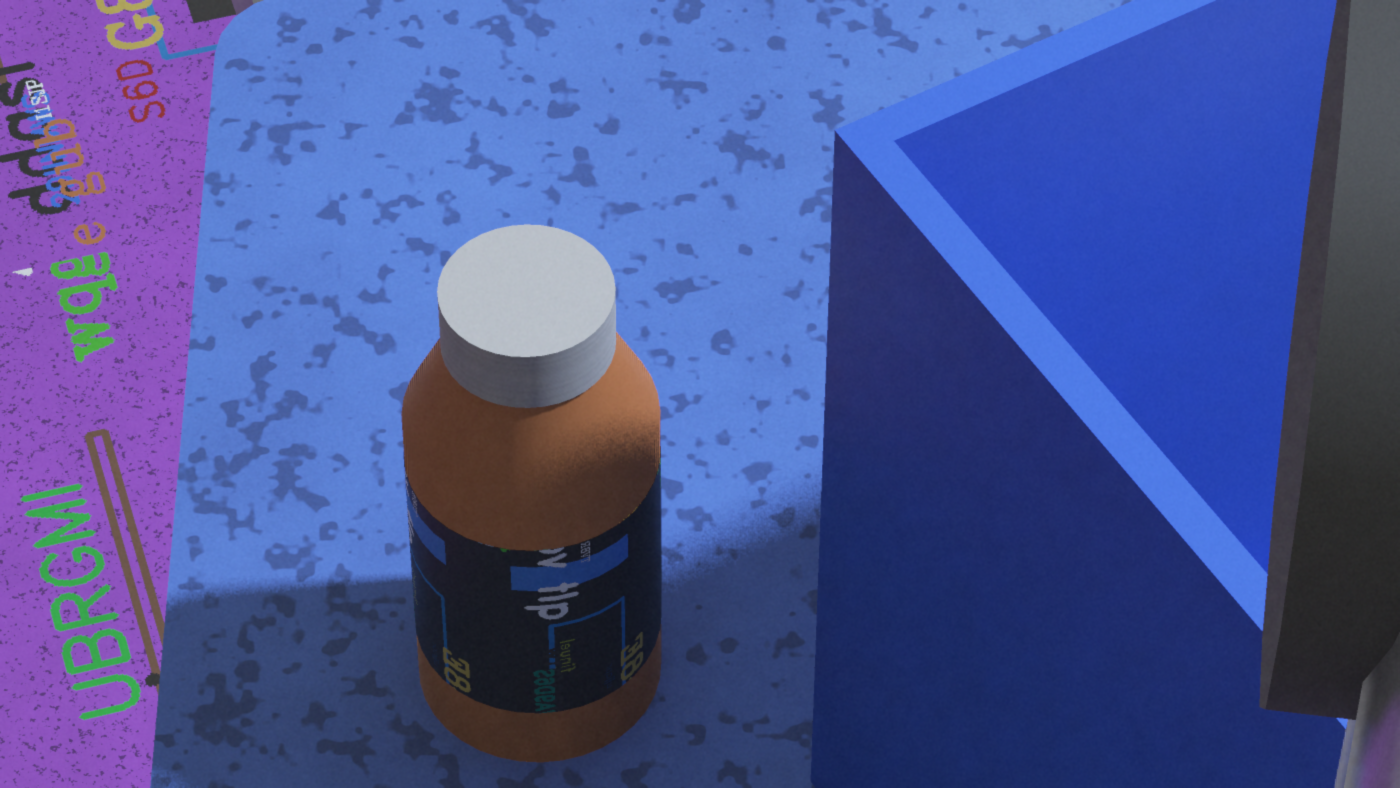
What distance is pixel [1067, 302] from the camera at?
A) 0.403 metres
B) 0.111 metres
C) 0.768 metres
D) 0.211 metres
C
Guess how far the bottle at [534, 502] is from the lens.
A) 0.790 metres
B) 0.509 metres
A
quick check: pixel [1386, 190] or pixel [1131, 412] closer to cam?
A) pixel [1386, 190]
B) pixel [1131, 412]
A
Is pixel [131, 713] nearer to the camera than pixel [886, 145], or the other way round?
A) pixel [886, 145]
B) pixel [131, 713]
A
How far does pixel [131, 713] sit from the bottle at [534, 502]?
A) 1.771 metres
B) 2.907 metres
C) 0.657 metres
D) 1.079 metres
D
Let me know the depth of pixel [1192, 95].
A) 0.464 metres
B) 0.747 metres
B
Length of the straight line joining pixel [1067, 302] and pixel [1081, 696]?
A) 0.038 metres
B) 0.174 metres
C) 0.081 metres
C
